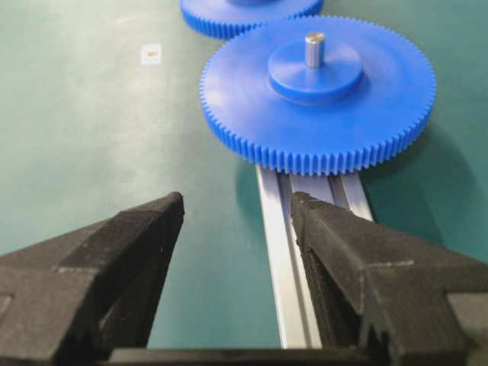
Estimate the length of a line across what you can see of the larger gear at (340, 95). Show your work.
Actual size ≈ 14.6 cm
Edge pixels: (200, 95), (435, 95)
Size in pixels = 435 - 200 = 235 px
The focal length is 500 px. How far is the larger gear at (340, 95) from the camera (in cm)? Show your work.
Depth = focal length * actual size / size in pixels = 500 * 14.6 / 235 = 31.1 cm
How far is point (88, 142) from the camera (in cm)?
38.5
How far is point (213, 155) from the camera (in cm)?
36.2
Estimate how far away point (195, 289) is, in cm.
28.7
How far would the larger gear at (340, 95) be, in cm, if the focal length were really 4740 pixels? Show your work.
Depth = focal length * actual size / size in pixels = 4740 * 14.6 / 235 = 294.5 cm
